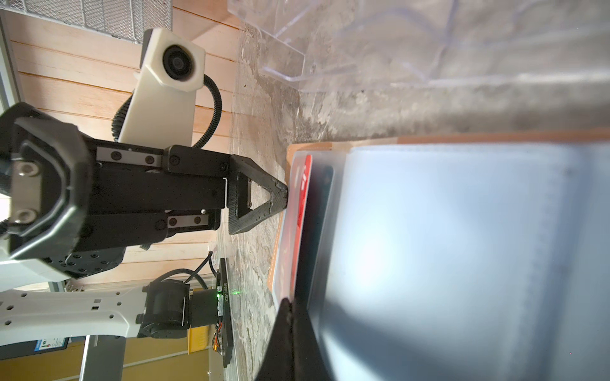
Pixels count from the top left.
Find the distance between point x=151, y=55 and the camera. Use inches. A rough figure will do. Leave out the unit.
5
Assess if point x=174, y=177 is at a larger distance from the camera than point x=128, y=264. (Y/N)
N
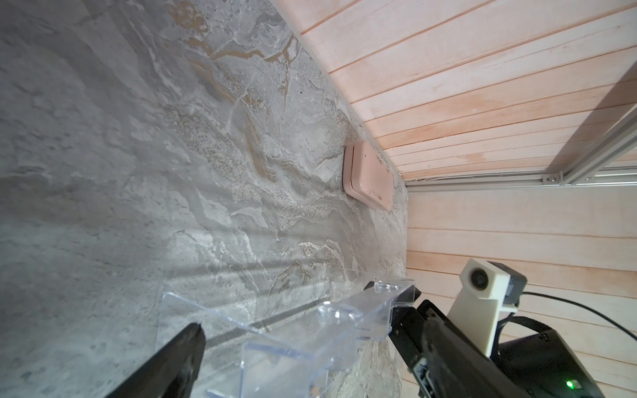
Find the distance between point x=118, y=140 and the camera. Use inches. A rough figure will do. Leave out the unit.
4
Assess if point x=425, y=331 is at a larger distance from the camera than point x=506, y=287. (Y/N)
N
